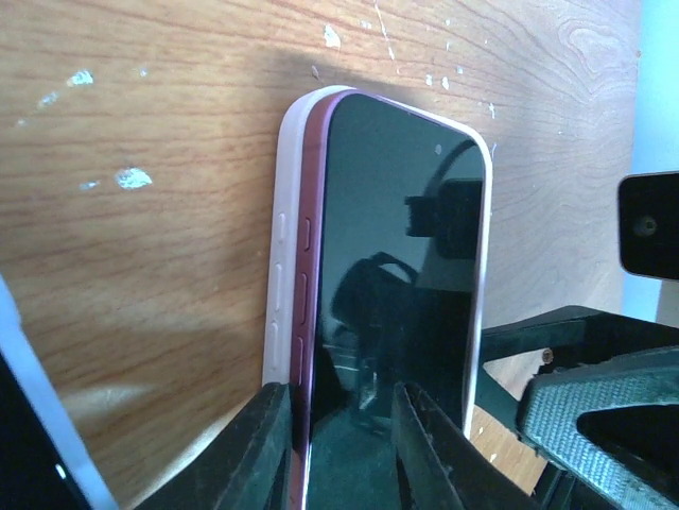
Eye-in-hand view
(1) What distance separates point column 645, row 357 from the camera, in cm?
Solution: 11.7
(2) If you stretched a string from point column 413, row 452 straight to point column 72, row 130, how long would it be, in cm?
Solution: 8.1
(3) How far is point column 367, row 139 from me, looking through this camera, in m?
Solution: 0.099
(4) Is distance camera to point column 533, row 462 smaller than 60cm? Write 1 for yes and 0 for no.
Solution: 1
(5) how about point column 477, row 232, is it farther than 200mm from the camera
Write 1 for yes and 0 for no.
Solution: 0
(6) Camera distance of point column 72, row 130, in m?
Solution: 0.070
